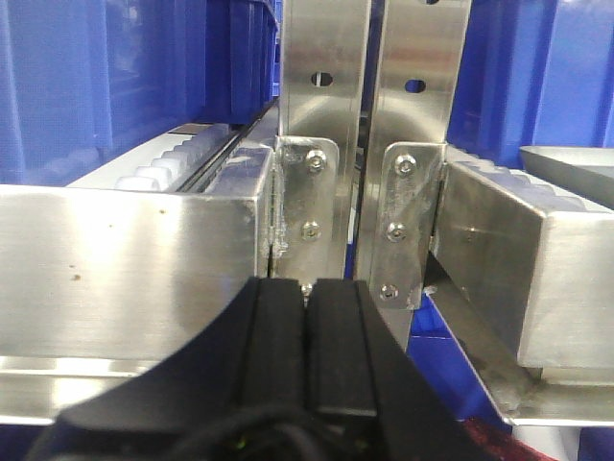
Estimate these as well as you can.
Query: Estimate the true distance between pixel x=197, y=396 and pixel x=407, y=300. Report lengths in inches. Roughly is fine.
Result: 12 inches
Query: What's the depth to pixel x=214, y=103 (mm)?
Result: 630 millimeters
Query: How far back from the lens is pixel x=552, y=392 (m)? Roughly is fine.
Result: 0.24 meters
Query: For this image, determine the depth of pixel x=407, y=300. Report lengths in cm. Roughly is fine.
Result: 35 centimeters
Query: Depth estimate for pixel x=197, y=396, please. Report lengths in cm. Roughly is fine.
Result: 7 centimeters
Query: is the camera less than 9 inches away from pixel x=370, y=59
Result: no
